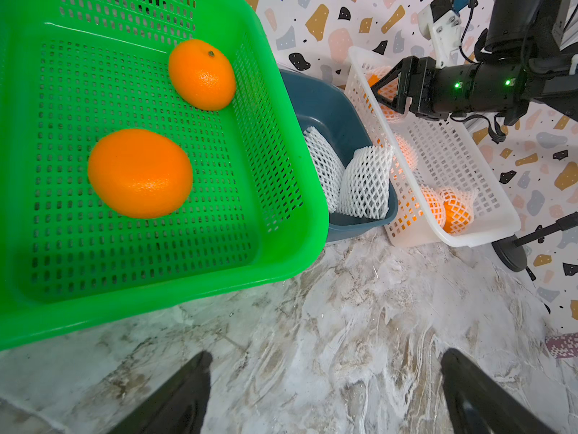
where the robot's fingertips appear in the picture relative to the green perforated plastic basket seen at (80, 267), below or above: below
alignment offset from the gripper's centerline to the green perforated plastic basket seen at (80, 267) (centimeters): left: 20, down: 3
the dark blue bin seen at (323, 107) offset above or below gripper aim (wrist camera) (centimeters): up: 7
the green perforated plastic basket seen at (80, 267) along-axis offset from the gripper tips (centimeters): 10
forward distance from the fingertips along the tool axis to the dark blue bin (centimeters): 38
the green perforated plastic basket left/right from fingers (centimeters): left: 20
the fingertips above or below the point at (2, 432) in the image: above
